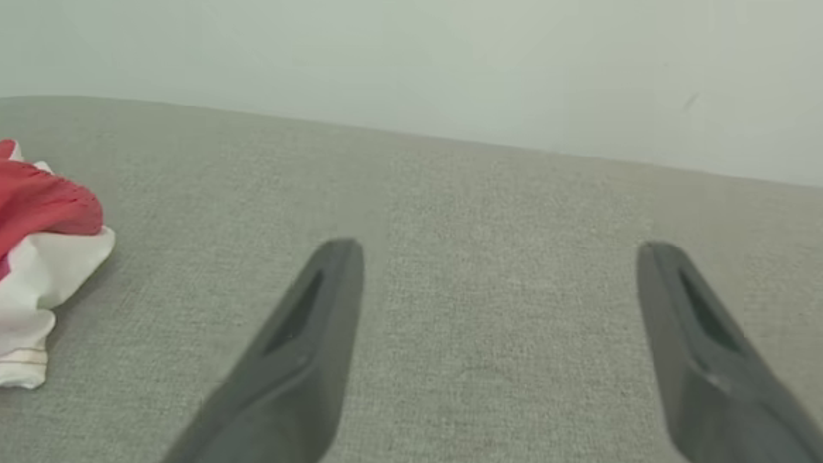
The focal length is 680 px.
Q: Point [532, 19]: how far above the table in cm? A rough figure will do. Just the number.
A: 2
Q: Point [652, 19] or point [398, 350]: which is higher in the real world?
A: point [652, 19]
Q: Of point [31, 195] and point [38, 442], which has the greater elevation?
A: point [31, 195]
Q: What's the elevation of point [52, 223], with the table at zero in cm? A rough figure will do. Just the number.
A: 3
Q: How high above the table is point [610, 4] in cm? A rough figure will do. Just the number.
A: 4
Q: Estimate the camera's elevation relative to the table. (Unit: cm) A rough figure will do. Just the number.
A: 19
